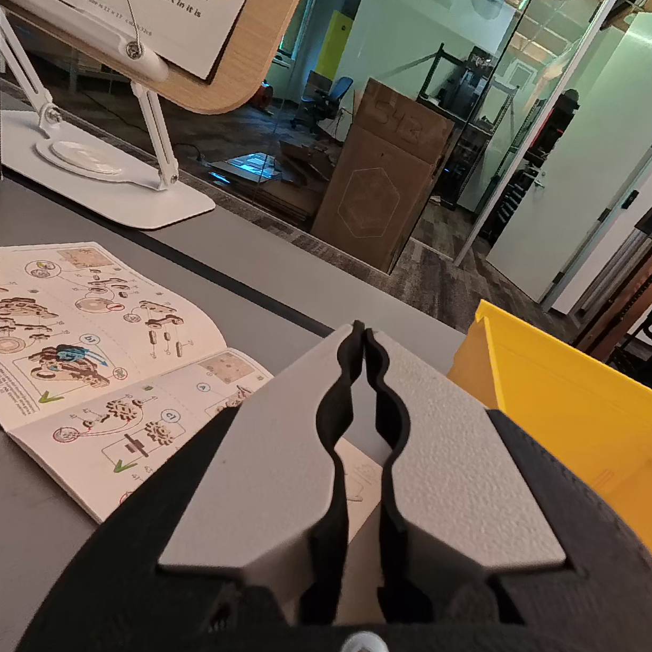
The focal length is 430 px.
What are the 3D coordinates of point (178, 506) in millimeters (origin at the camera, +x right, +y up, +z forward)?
(-25, -31, 74)

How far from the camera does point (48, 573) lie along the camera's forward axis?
0.166 meters

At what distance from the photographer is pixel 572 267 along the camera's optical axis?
12.217 feet

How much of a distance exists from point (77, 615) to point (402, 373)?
7.5 cm

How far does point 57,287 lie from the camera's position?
305 millimetres

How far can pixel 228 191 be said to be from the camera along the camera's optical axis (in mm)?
3028

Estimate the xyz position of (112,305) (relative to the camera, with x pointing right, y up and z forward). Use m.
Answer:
(-0.138, 0.012, 0.301)

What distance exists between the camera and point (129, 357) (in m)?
0.268

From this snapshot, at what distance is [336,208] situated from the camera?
9.171 ft

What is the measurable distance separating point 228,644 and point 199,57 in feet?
1.257

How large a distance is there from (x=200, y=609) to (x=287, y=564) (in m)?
0.014

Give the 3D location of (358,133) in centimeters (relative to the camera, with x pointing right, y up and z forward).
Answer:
(21.2, 110.9, 259.5)

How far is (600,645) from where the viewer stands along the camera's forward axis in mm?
48

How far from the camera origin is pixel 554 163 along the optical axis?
4.038m

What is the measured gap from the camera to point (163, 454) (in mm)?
223
